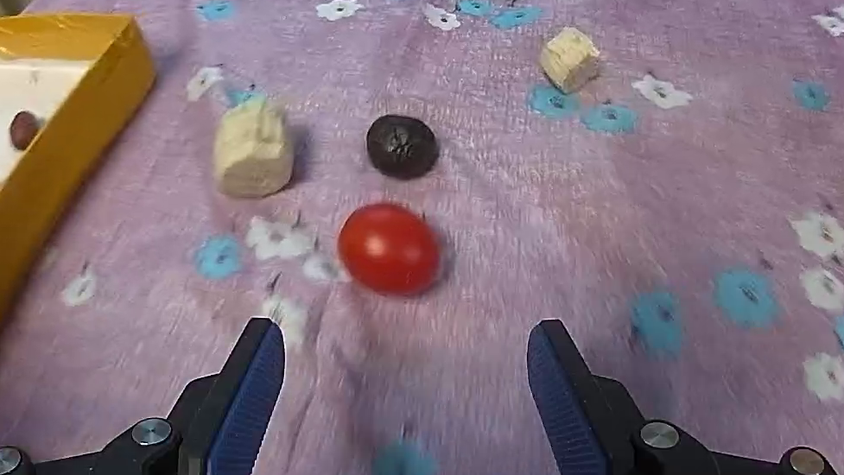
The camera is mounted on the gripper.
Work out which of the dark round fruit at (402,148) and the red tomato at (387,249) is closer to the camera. Should be the red tomato.
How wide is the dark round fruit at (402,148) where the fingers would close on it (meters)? Roughly 0.027 meters.
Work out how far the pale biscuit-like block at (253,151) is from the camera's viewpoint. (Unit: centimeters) The pale biscuit-like block at (253,151) sits about 19.0 centimeters away.
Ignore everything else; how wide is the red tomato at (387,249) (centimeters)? 3.2 centimeters or so.
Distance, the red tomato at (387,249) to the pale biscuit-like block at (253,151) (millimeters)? It's about 66 millimeters.
